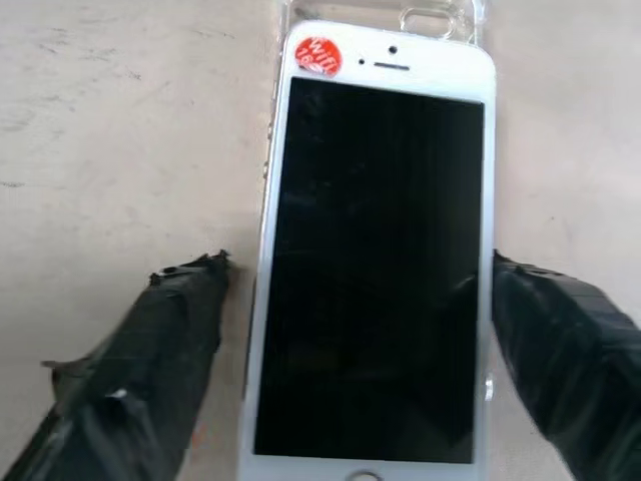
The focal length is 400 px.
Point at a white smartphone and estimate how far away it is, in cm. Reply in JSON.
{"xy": [333, 395], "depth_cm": 8.5}
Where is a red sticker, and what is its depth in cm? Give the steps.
Location: (316, 52)
Endpoints: (297, 49), (340, 60)
Size in pixels = √((340 − 297)² + (60 − 49)²) = 44 px
Real size ≈ 1.1 cm
Depth = focal length × real size / size in pixels = 400 × 1.1 / 44 = 10.0 cm
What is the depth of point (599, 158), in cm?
11.7
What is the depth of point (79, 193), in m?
0.10
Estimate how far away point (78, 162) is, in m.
0.10
